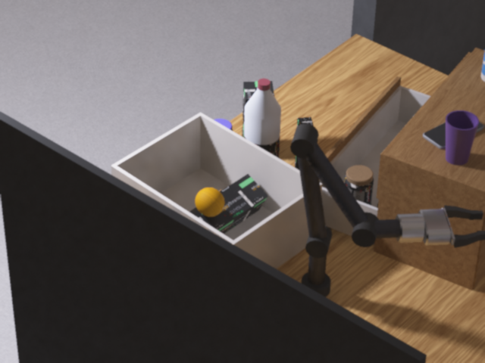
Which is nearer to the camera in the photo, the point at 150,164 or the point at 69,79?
the point at 150,164

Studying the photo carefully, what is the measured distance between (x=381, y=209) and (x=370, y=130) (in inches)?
14.82

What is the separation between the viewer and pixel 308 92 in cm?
400.6

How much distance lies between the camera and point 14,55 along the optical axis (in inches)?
207.82

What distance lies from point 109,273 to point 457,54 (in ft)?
7.550

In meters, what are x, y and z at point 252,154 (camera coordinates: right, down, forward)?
(0.025, -0.065, 3.552)

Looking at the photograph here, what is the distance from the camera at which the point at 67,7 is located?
5.537 meters

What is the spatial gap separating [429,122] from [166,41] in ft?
6.913

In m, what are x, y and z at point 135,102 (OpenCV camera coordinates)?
(-0.370, -0.273, 5.070)

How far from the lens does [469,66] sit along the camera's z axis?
11.805ft

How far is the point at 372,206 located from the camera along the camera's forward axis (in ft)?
11.325

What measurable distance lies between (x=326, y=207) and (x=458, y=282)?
362 millimetres

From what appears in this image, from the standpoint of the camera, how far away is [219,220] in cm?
346.9

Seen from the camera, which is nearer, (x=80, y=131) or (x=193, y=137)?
(x=193, y=137)

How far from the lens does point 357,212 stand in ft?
10.211

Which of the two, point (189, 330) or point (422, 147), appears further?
point (422, 147)

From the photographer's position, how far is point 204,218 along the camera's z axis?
346.0 cm

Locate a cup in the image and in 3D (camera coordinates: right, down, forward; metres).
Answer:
(460, 136), at (0.479, -0.099, 3.231)
